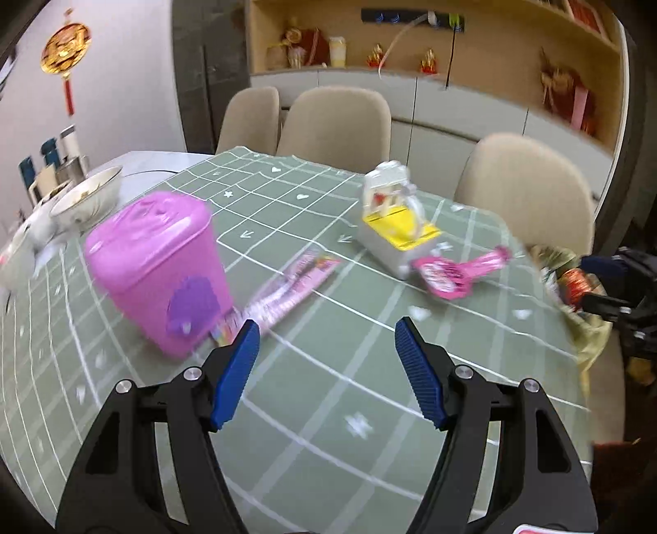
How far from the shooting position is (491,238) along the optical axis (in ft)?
0.837

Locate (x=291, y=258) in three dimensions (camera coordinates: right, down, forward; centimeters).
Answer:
(-3.2, -0.3, 22.9)

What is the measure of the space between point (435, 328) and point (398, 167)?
0.466 feet

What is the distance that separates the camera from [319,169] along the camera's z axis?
389mm

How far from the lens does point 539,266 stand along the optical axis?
11.81 inches

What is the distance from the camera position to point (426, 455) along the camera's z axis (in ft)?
0.345

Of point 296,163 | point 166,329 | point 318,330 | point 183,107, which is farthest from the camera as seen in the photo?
point 183,107

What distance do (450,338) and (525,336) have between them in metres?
0.078

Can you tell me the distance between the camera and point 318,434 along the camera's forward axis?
0.391 ft

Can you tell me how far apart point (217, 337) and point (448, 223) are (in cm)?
27.2

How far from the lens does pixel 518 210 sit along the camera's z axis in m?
0.325

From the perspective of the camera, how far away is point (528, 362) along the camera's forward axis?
0.140 m

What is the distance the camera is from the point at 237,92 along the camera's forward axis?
111.0 centimetres

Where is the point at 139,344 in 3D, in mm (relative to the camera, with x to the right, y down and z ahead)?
(-150, 66, 153)

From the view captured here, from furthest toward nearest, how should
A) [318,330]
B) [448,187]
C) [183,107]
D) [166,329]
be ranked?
[183,107] > [448,187] > [318,330] > [166,329]

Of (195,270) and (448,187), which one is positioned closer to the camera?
(195,270)

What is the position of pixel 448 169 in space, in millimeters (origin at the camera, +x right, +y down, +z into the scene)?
(459, -349, 821)

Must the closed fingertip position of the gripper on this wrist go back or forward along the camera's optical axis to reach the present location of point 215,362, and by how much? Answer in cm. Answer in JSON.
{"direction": "back", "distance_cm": 5.1}

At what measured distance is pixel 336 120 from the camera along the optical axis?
747 mm

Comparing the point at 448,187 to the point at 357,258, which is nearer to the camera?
the point at 357,258

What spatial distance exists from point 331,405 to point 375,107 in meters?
0.811

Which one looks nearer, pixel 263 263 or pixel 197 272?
pixel 197 272

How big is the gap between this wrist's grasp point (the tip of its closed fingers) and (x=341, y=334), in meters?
0.044

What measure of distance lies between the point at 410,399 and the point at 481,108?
0.910 m

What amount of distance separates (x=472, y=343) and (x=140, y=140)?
2.036m

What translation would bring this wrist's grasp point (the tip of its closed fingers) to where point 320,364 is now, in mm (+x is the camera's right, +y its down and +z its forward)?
(-4, 32, 24)

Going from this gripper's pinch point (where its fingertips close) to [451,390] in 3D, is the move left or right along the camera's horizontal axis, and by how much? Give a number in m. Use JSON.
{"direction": "right", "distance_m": 0.041}
